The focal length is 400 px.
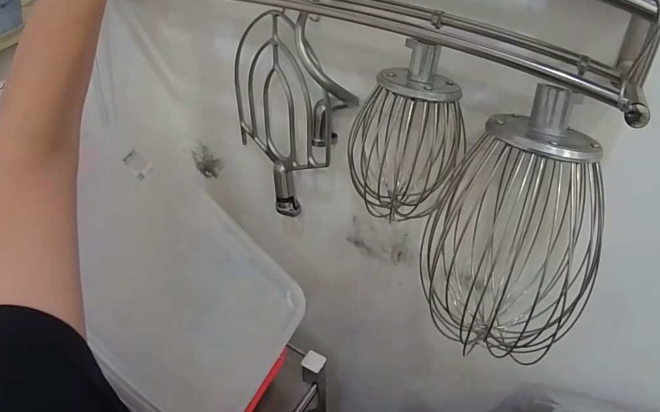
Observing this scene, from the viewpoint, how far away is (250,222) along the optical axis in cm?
89.0

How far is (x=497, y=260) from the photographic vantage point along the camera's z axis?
489 mm

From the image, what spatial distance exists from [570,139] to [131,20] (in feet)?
2.379

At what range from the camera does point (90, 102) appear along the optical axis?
0.737 m

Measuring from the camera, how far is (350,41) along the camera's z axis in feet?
1.745

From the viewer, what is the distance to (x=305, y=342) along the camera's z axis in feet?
3.619

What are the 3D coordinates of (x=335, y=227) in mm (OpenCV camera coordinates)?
(11, 39, 743)

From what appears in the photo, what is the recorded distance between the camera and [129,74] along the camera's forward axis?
70.2cm

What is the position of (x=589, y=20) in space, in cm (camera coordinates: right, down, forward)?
(27.8, -20.7, 34.0)

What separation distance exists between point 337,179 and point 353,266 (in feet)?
0.656

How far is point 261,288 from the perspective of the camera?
1.680ft

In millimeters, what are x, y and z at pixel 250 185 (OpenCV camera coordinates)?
(-163, -41, 816)

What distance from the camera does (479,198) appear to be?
0.456 m

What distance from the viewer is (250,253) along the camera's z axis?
0.511m
